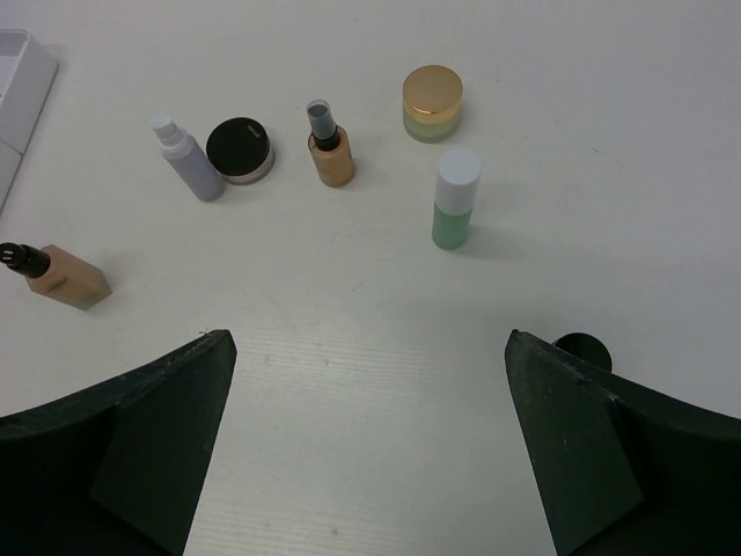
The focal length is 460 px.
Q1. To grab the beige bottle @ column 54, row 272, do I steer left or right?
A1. I'd say left.

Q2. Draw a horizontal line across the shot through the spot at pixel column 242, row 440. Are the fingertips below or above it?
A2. In the shot, the fingertips are above the spot at pixel column 242, row 440.

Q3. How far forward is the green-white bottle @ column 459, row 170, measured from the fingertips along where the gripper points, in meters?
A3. 0.175m in the pointing direction.

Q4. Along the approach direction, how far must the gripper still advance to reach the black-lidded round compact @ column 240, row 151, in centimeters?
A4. It's 29.7cm.

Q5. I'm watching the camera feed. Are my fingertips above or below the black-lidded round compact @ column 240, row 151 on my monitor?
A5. The fingertips appear below the black-lidded round compact @ column 240, row 151 in the shot.

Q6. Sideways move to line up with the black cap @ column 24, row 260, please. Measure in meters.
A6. 0.265m to the left or so.

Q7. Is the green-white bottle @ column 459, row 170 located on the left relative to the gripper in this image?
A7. no

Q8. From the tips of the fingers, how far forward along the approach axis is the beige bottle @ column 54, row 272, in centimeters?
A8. The beige bottle @ column 54, row 272: 16.1cm.

